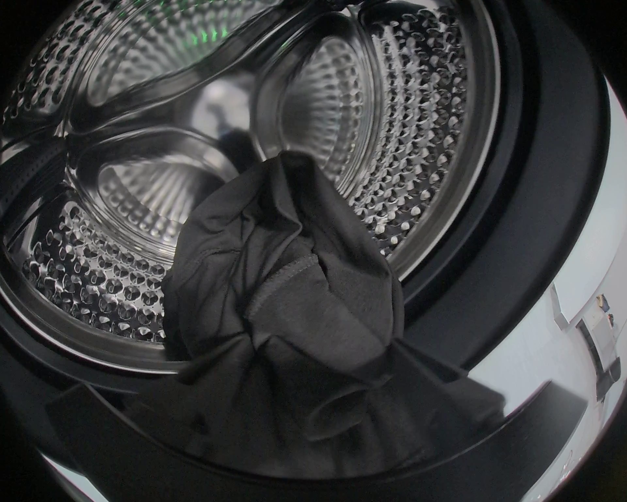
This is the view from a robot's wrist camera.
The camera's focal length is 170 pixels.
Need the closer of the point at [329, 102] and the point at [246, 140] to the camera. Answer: Measured from the camera, the closer of the point at [329, 102] and the point at [246, 140] is the point at [246, 140].
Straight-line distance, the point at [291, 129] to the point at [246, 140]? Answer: From the point at [291, 129] to the point at [246, 140] it is 6.5 centimetres.
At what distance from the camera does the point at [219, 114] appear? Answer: Looking through the camera, the point at [219, 114] is about 14.6 centimetres away.
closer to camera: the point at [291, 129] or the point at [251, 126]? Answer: Of the two, the point at [291, 129] and the point at [251, 126], the one nearest the camera is the point at [251, 126].
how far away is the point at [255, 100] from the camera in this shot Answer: Looking through the camera, the point at [255, 100] is about 15.0 centimetres away.
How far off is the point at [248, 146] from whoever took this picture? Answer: In this image, the depth of the point at [248, 146] is roughly 18.3 centimetres.
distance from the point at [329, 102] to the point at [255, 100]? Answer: The Euclidean distance from the point at [329, 102] to the point at [255, 100] measures 11.7 centimetres.
